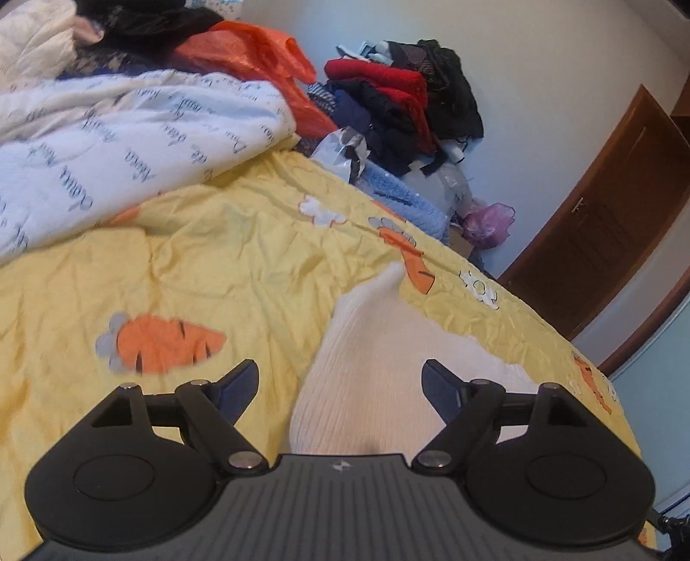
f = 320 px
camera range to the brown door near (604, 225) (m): 1.749
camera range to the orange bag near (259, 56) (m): 0.606
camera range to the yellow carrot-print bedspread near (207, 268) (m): 0.265
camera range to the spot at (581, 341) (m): 2.070
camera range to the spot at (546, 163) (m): 1.775
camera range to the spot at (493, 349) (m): 0.431
